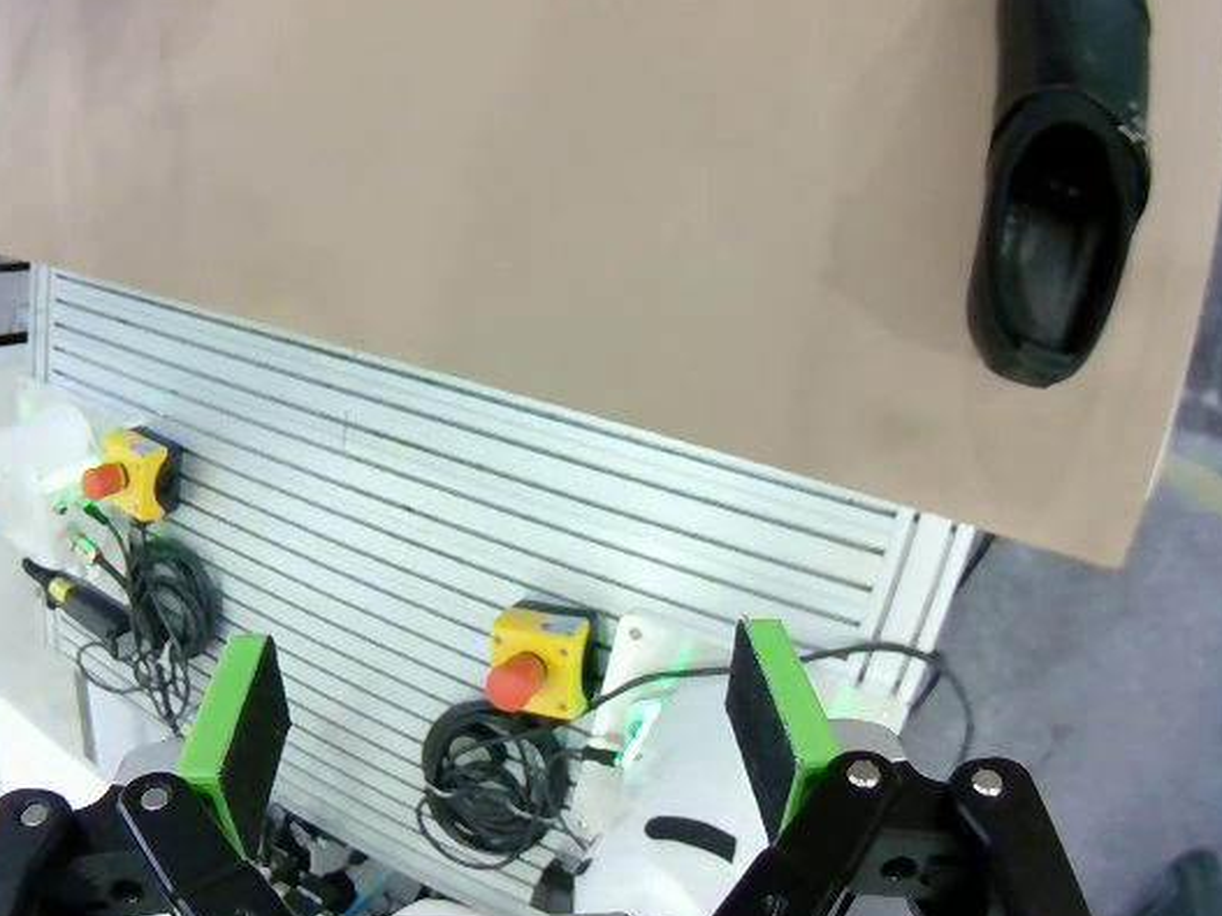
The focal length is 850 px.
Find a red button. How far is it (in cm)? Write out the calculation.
Position in the image: (518, 678)
Opposite edges: (492, 703), (537, 659)
Span in pixels = √((537 - 492)² + (703 - 659)²) = 63 px
Real span ≈ 4.8 cm
Distance = focal length · real span / span in pixels = 850 · 4.8 / 63 = 64.8 cm
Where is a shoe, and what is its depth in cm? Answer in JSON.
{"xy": [1067, 151], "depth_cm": 30.5}
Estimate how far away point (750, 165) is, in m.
0.433
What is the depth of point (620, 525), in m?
0.655
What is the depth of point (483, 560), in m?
0.722
